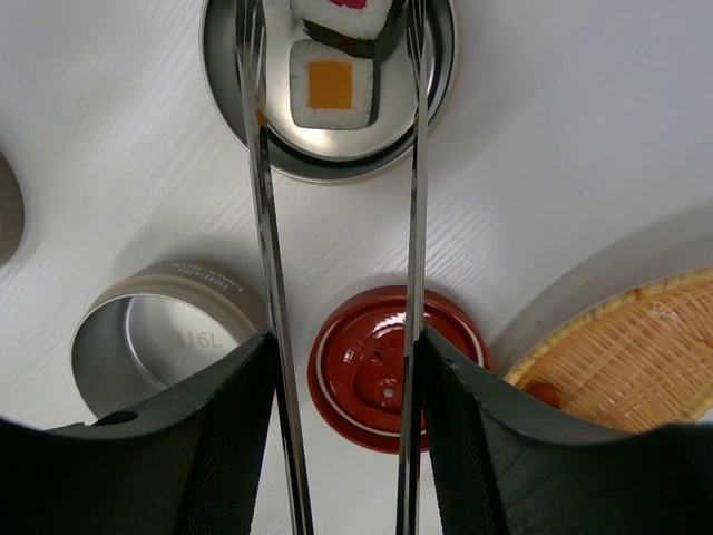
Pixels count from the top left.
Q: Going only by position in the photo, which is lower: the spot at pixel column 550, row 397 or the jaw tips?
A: The spot at pixel column 550, row 397 is lower in the photo.
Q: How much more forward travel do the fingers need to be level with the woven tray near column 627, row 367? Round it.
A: Measured along the approach axis, the fingertips are short of the woven tray near column 627, row 367 by 5 centimeters.
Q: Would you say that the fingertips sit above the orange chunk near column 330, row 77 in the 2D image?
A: No.
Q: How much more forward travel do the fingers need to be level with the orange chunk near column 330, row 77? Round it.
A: Measured along the approach axis, the fingertips are short of the orange chunk near column 330, row 77 by 12 centimeters.
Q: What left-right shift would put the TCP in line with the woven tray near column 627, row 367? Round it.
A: To be in line with the woven tray near column 627, row 367, the fingertips should slide 17 centimeters to the right.
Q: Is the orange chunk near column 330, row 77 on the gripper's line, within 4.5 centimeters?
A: Yes
